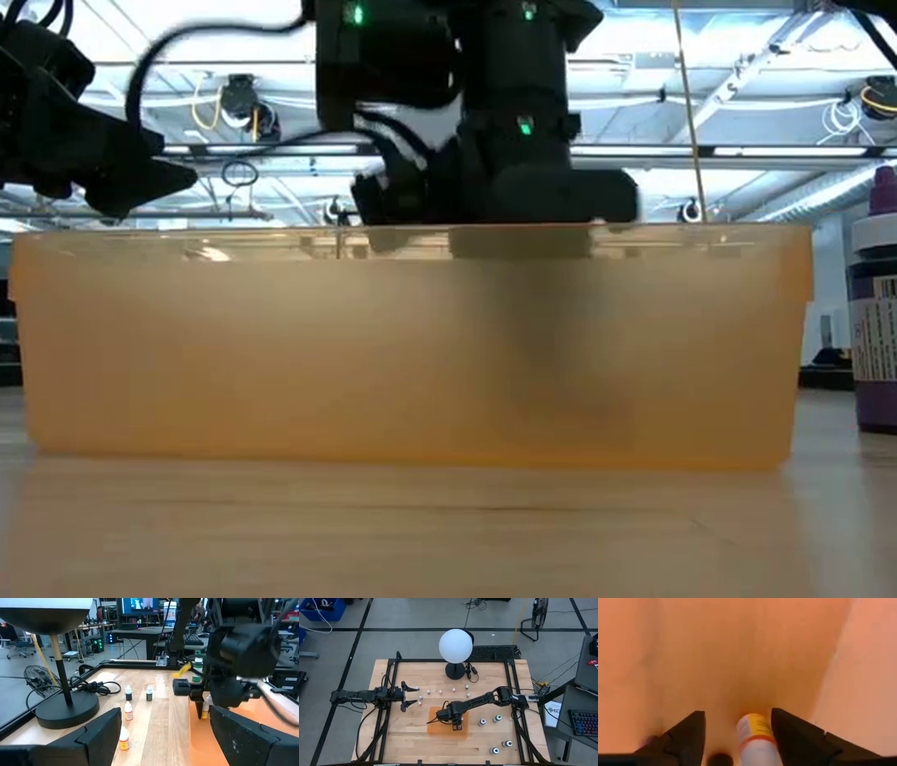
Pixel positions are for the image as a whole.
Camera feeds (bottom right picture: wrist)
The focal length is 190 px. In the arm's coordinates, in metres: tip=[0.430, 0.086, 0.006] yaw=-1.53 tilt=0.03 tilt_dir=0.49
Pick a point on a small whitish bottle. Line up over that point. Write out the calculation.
Small whitish bottle: at (757, 743)
Spot straight below the gripper: (739, 714)
Offset right in the image ≈ 0.005 m
Offset up in the image ≈ 0.004 m
Image right, in the arm's axes = (cos(yaw), sin(yaw)) = (cos(-1.53), sin(-1.53)) = (0.041, -0.999)
Image up, in the arm's axes = (-sin(yaw), cos(yaw)) = (0.999, 0.041)
Move = offset right × image right + offset up × image up = 0.005 × (0.041, -0.999) + 0.004 × (0.999, 0.041) = (0.004, -0.005) m
New position = tip + move = (0.430, 0.086) + (0.004, -0.005) = (0.434, 0.081) m
Length of the move = √(0.004² + (-0.005)²) = 0.006 m
Lined up before the move (within 0.02 m)? 0.006 < 0.02, so yes
